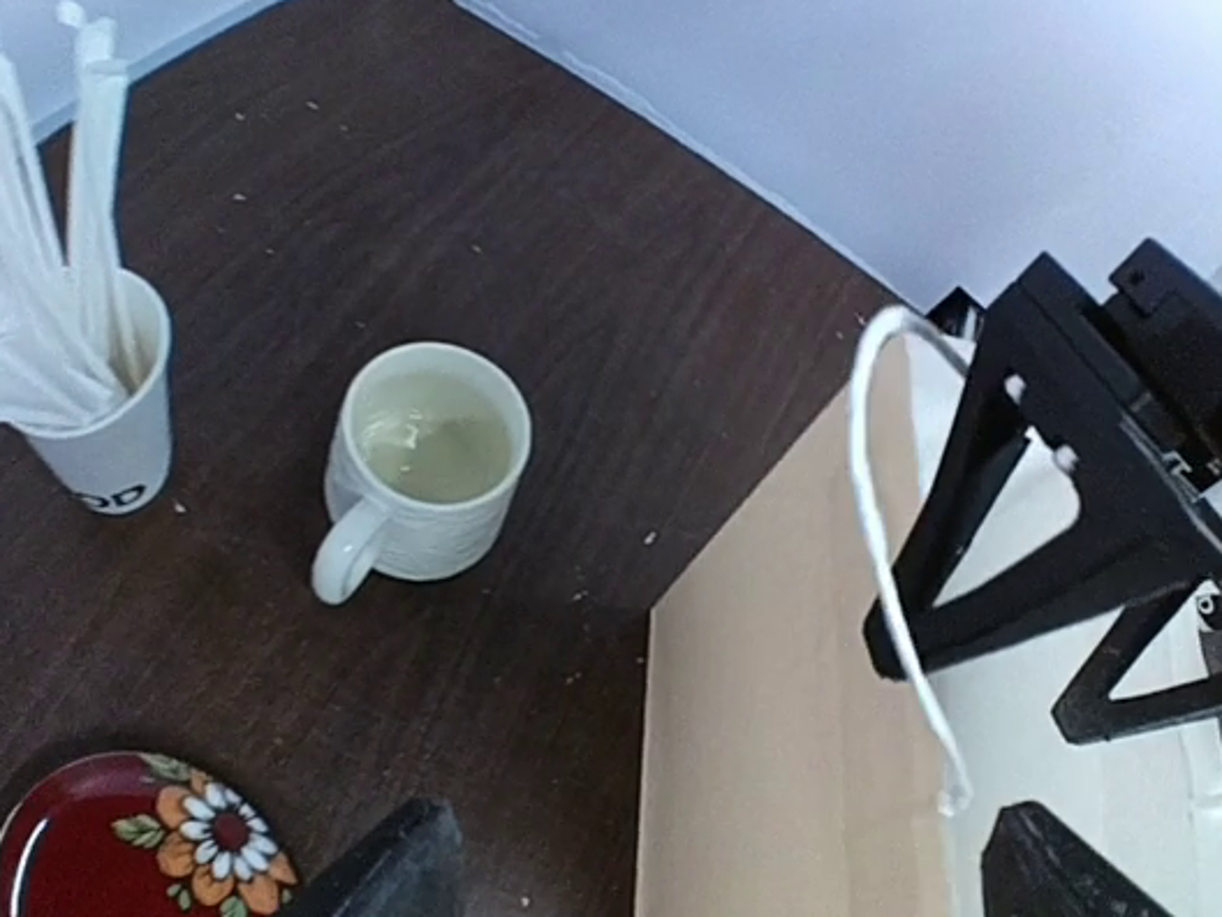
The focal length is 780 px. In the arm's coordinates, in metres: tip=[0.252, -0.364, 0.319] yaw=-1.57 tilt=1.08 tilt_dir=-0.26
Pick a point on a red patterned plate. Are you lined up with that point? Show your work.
Red patterned plate: at (133, 864)
Where the gripper would land if it went straight down: (449, 875)
Gap right in the picture: about -0.152 m
Gap up in the picture: about -0.027 m
Picture right, in the arm's axes = (cos(yaw), sin(yaw)) = (cos(-1.57), sin(-1.57)) = (0.001, -1.000)
Picture up, in the arm's axes = (-sin(yaw), cos(yaw)) = (1.000, 0.001)
Move = gap right * picture right + gap up * picture up = -0.152 * (0.001, -1.000) + (-0.027) * (1.000, 0.001) = (-0.027, 0.152) m
New position = tip + move = (0.252, -0.364) + (-0.027, 0.152) = (0.225, -0.212) m
Length of the move = sqrt((-0.027)^2 + 0.152^2) = 0.154 m
Lined up (within 0.02 m)? 0.154 >= 0.02, so no
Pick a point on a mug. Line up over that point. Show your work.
Mug: at (431, 445)
Where the gripper would land if it went straight down: (449, 875)
Gap right in the picture: about -0.046 m
Gap up in the picture: about 0.223 m
Picture right, in the arm's axes = (cos(yaw), sin(yaw)) = (cos(-1.57), sin(-1.57)) = (0.001, -1.000)
Picture up, in the arm's axes = (-sin(yaw), cos(yaw)) = (1.000, 0.001)
Move = gap right * picture right + gap up * picture up = -0.046 * (0.001, -1.000) + 0.223 * (1.000, 0.001) = (0.223, 0.046) m
New position = tip + move = (0.252, -0.364) + (0.223, 0.046) = (0.475, -0.318) m
Length of the move = sqrt(0.223^2 + 0.046^2) = 0.228 m
Lined up before the move (within 0.02 m)? 0.228 >= 0.02, so no
